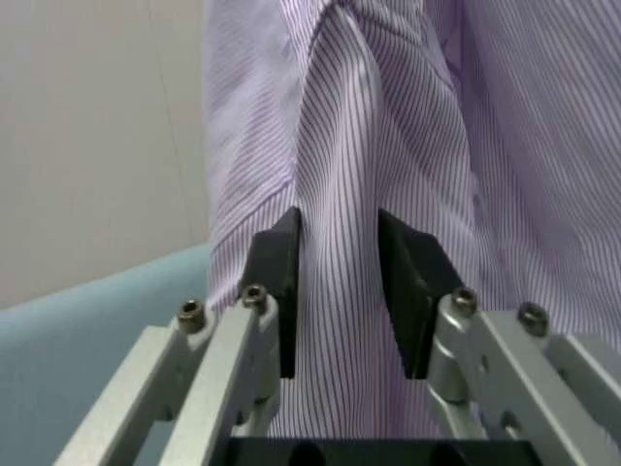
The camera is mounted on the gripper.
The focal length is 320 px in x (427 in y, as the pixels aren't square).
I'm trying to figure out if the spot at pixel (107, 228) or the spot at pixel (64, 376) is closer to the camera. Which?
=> the spot at pixel (64, 376)
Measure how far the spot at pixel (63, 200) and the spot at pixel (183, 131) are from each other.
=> roughly 242 millimeters
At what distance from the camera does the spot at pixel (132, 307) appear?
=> roughly 497 millimeters
